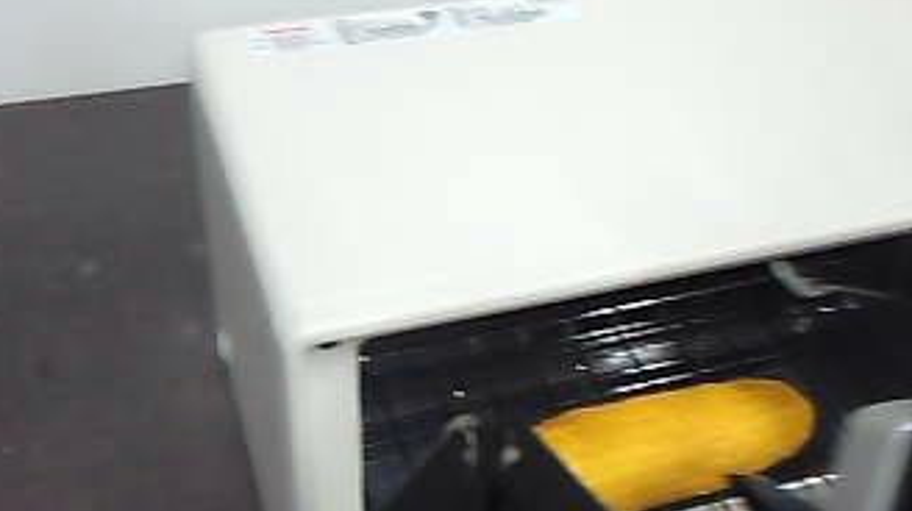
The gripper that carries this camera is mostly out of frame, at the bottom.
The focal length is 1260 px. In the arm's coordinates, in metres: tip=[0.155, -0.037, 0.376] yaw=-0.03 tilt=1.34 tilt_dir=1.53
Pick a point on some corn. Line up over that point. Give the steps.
Corn: pixel (671, 445)
Where the gripper would land: below the picture
Error right in the picture ≈ 0.081 m
Error up in the picture ≈ 0.268 m
Picture right, in the arm's axes = (cos(yaw), sin(yaw)) = (cos(-0.03), sin(-0.03)) = (1.000, -0.030)
Picture up, in the arm's axes = (-sin(yaw), cos(yaw)) = (0.030, 1.000)
Move = error right * picture right + error up * picture up = 0.081 * (1.000, -0.030) + 0.268 * (0.030, 1.000) = (0.089, 0.266) m
New position = tip + move = (0.155, -0.037) + (0.089, 0.266) = (0.244, 0.229) m
Length of the move = sqrt(0.089^2 + 0.266^2) = 0.280 m
Lined up already (within 0.02 m)? 0.280 >= 0.02, so no
